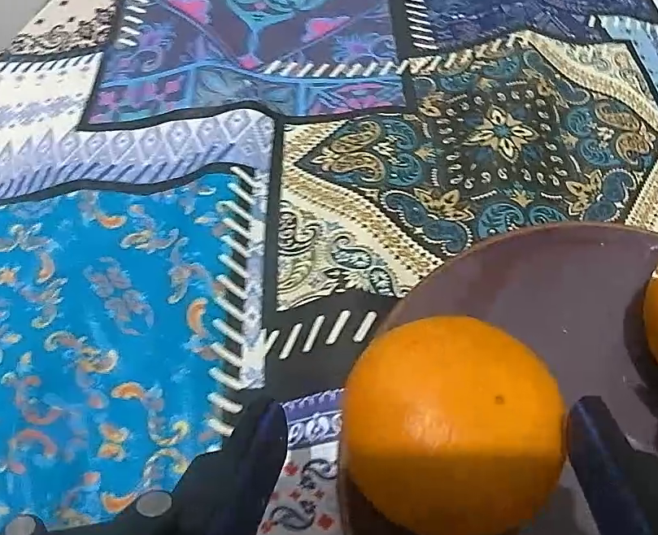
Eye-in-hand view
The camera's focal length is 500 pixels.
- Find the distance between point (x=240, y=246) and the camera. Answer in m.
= 0.216
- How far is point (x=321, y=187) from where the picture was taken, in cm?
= 23.7
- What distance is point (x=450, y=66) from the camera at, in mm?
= 281
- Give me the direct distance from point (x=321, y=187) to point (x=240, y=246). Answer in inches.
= 2.0
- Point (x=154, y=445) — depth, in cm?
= 16.5
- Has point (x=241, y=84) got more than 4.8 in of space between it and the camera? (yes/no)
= Yes
